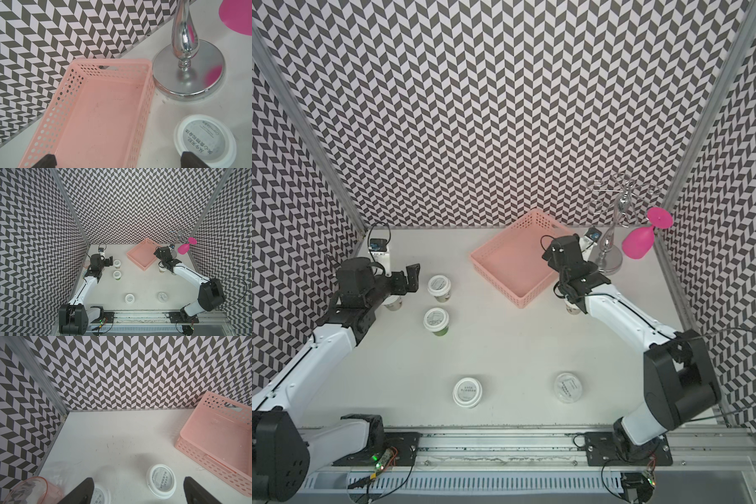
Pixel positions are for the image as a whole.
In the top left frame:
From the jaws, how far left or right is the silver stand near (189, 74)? 16.7 cm to the right.
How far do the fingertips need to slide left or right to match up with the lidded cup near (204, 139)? 12.9 cm to the right.
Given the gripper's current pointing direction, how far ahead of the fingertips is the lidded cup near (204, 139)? 6.7 cm.
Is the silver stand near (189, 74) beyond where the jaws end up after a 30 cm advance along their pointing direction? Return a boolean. False
